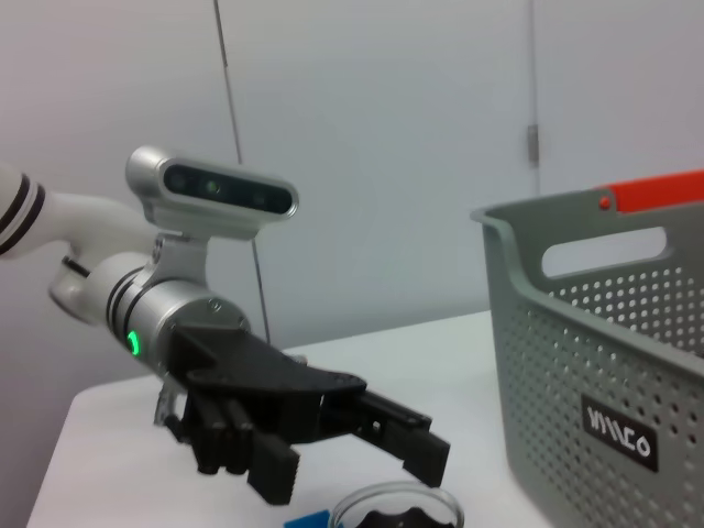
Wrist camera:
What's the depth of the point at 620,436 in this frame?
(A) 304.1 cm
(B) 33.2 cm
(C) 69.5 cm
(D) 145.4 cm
(B)
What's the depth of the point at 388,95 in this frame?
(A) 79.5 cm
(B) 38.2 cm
(A)
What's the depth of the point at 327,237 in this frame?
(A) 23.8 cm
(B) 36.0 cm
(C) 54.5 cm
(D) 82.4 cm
(D)
